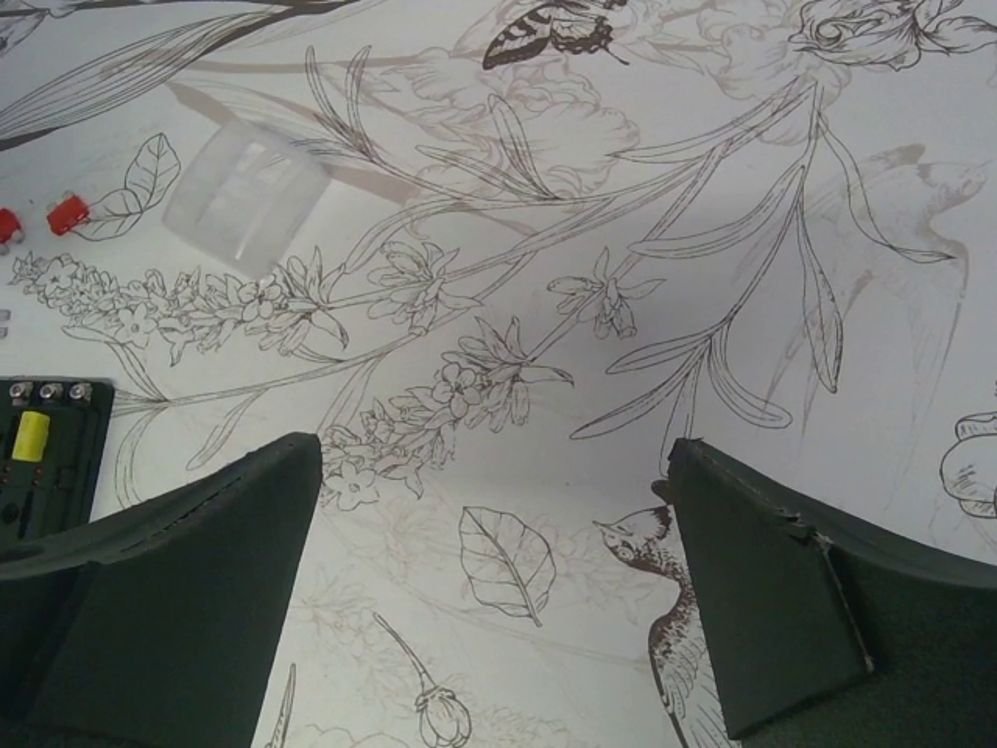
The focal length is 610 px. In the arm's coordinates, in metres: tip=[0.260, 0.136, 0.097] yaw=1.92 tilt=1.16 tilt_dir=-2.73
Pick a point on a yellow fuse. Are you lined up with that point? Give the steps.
Yellow fuse: pixel (33, 432)
Going straight down, the gripper lands at: (525, 489)
Offset right in the picture ≈ -0.193 m
Offset up in the picture ≈ 0.022 m
Picture right, in the arm's axes = (cos(yaw), sin(yaw)) = (cos(1.92), sin(1.92)) = (-0.342, 0.940)
Picture up, in the arm's axes = (-sin(yaw), cos(yaw)) = (-0.940, -0.342)
Move = offset right * picture right + offset up * picture up = -0.193 * (-0.342, 0.940) + 0.022 * (-0.940, -0.342) = (0.045, -0.189) m
Target = tip + move = (0.260, 0.136) + (0.045, -0.189) = (0.305, -0.053) m
Distance to move = sqrt(0.045^2 + (-0.189)^2) = 0.194 m
Lined up (within 0.02 m)? 0.194 >= 0.02, so no
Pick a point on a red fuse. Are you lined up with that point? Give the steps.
Red fuse: pixel (70, 211)
Going straight down, the gripper lands at: (525, 489)
Offset right in the picture ≈ -0.220 m
Offset up in the picture ≈ 0.138 m
Picture right, in the arm's axes = (cos(yaw), sin(yaw)) = (cos(1.92), sin(1.92)) = (-0.342, 0.940)
Picture up, in the arm's axes = (-sin(yaw), cos(yaw)) = (-0.940, -0.342)
Move = offset right * picture right + offset up * picture up = -0.220 * (-0.342, 0.940) + 0.138 * (-0.940, -0.342) = (-0.054, -0.254) m
Target = tip + move = (0.260, 0.136) + (-0.054, -0.254) = (0.206, -0.118) m
Distance to move = sqrt((-0.054)^2 + (-0.254)^2) = 0.260 m
Lined up (within 0.02 m)? 0.260 >= 0.02, so no
